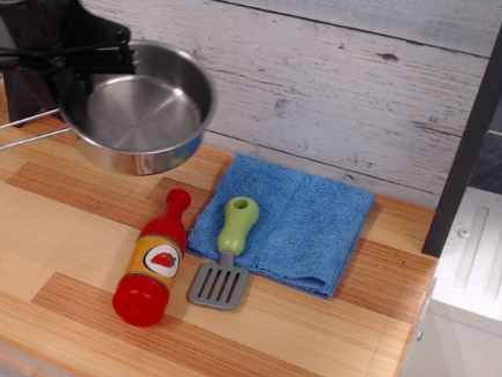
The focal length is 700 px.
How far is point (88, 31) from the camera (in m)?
0.406
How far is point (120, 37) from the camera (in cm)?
39.9
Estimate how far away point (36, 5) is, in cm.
36.6
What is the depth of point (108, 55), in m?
0.419
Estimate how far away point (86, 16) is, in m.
0.411
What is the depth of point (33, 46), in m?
0.404
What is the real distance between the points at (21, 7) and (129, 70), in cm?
8.1
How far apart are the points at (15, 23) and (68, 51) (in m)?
0.034
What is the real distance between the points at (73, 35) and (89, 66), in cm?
2.2
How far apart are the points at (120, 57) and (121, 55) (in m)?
0.002
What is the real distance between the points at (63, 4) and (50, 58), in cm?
3.8
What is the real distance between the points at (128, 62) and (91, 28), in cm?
2.9
